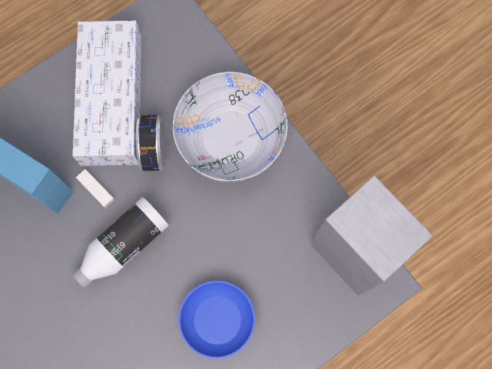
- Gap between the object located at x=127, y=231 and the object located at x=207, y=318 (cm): 9.7
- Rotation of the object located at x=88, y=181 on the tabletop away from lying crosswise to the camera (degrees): 45
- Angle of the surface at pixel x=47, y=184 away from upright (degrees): 0
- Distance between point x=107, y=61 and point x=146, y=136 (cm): 15.0
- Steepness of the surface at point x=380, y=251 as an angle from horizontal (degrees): 0
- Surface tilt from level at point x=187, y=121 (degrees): 49
